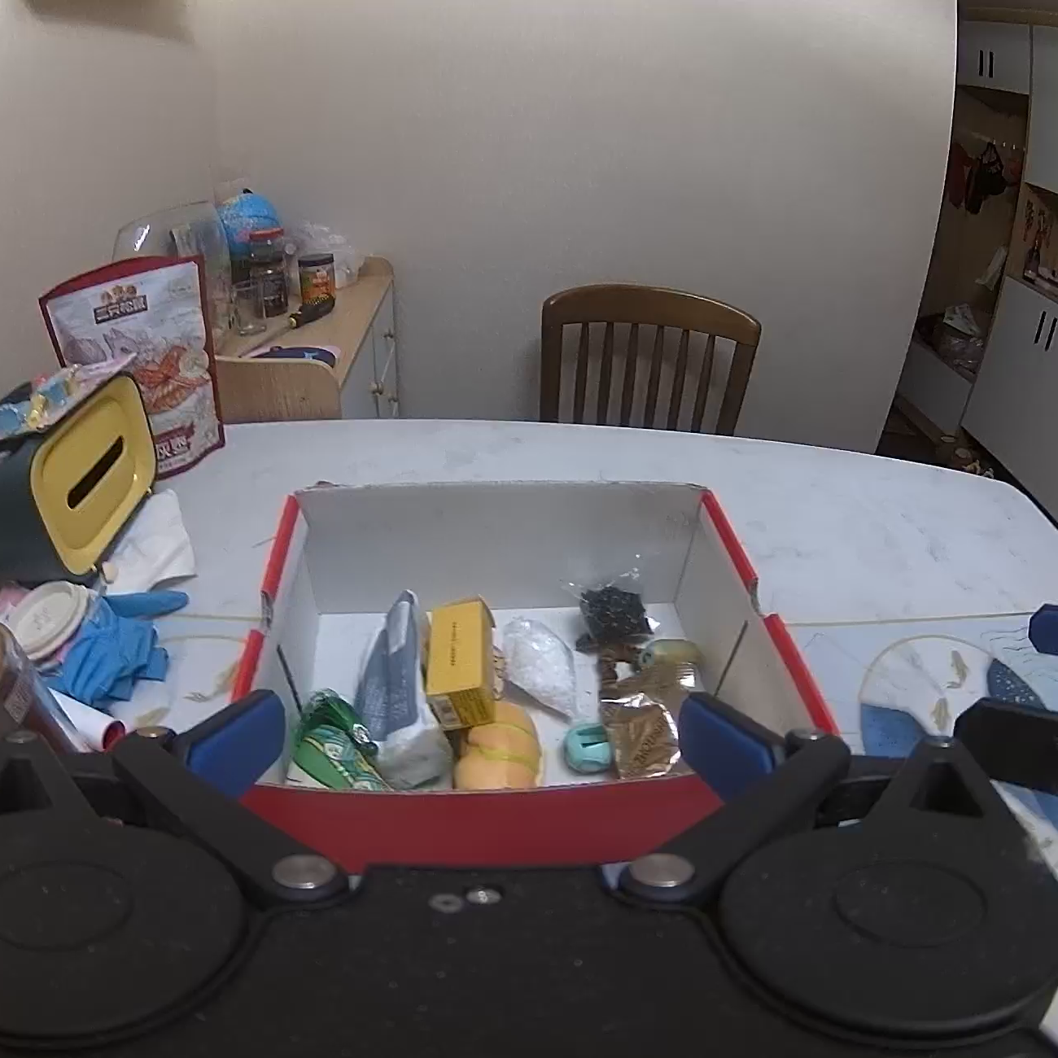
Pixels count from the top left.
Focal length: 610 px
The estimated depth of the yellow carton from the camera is 309 millimeters.
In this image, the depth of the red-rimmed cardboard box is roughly 411 millimeters.
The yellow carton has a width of 35 millimeters.
